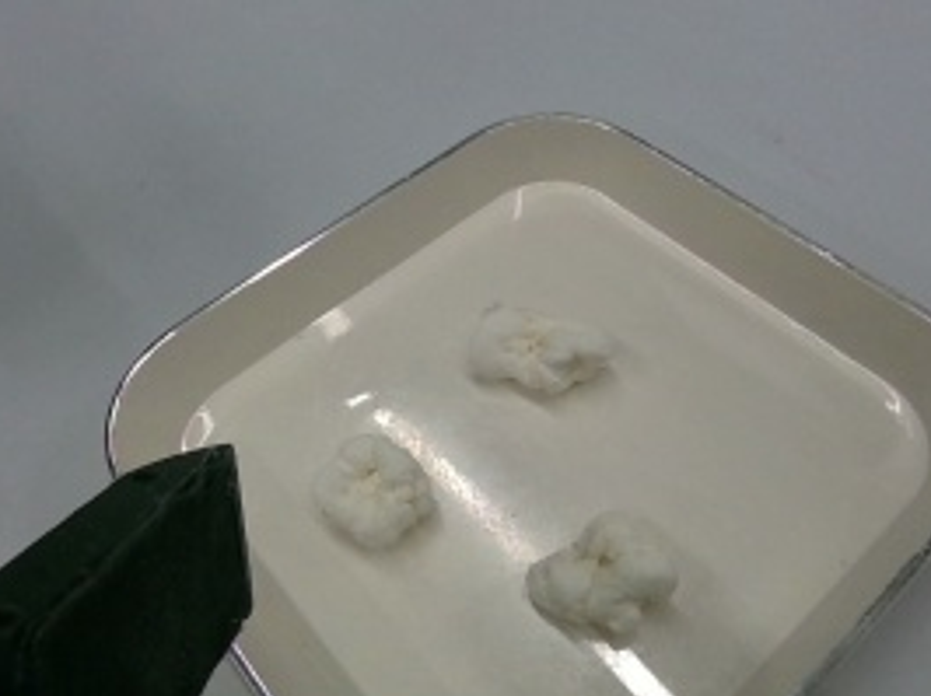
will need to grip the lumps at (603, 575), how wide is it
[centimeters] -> ~2.5 cm
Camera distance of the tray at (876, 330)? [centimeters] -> ~17.1 cm
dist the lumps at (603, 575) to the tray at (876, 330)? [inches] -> ~3.4 in
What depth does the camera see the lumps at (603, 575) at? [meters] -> ~0.142 m
